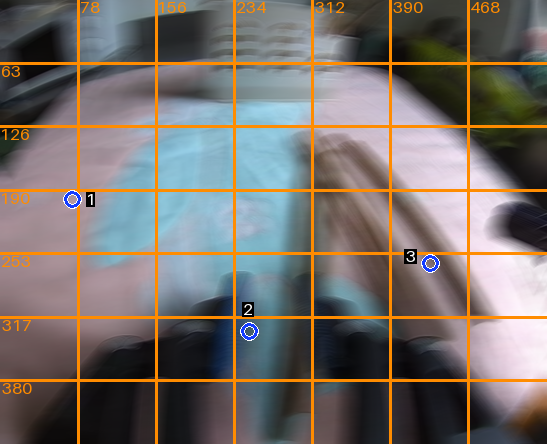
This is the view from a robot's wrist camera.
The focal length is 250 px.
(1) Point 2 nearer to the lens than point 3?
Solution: Yep
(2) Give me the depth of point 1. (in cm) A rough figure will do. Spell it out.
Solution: Seventeen centimetres
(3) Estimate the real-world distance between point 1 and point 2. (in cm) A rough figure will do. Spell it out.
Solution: Twenty centimetres
